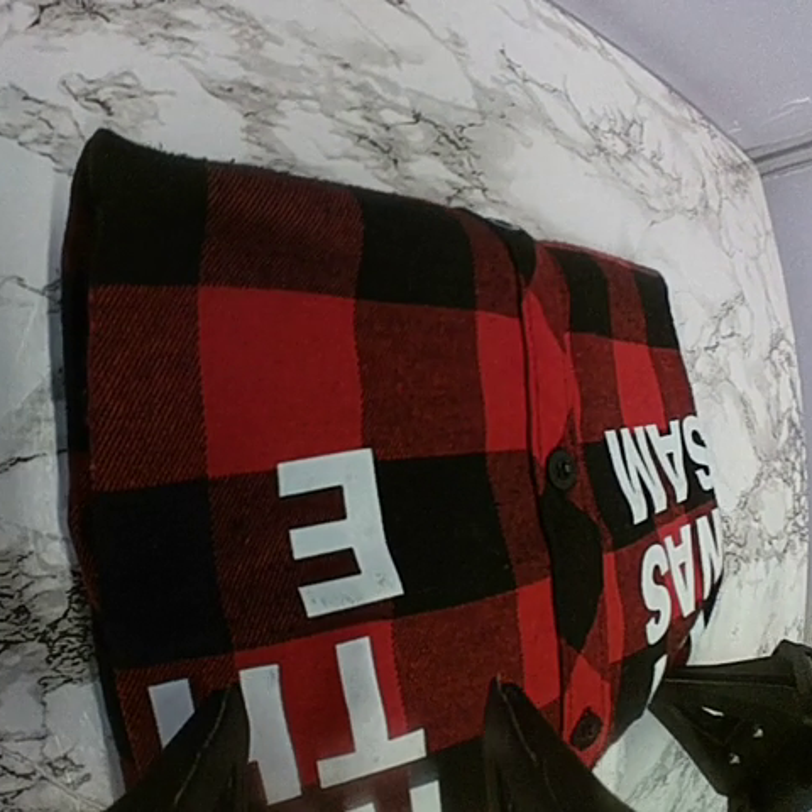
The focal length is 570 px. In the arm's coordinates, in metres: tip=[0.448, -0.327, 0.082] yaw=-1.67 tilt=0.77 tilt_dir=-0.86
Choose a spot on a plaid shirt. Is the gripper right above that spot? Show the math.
Plaid shirt: pixel (317, 423)
Spot straight below the gripper: (299, 674)
Gap right in the image: about 0.007 m
Gap up in the image: about 0.055 m
Image right, in the arm's axes = (cos(yaw), sin(yaw)) = (cos(-1.67), sin(-1.67)) = (-0.099, -0.995)
Image up, in the arm's axes = (-sin(yaw), cos(yaw)) = (0.995, -0.099)
Move = gap right * image right + gap up * image up = 0.007 * (-0.099, -0.995) + 0.055 * (0.995, -0.099) = (0.054, -0.012) m
Goal = tip + move = (0.448, -0.327) + (0.054, -0.012) = (0.502, -0.339) m
Length of the move = sqrt(0.054^2 + (-0.012)^2) = 0.055 m
Lined up (within 0.02 m)? 0.055 >= 0.02, so no
